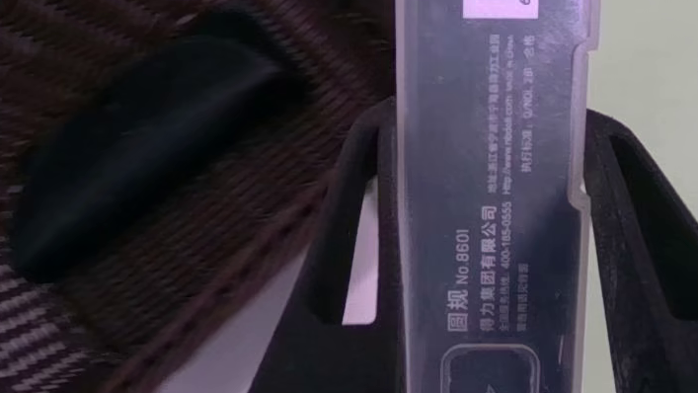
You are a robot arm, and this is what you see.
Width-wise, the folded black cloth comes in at 64 mm.
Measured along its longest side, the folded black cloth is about 174 mm.
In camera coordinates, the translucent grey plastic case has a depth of 93 mm.
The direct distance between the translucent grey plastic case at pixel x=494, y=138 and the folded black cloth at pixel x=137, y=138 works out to 274 mm.
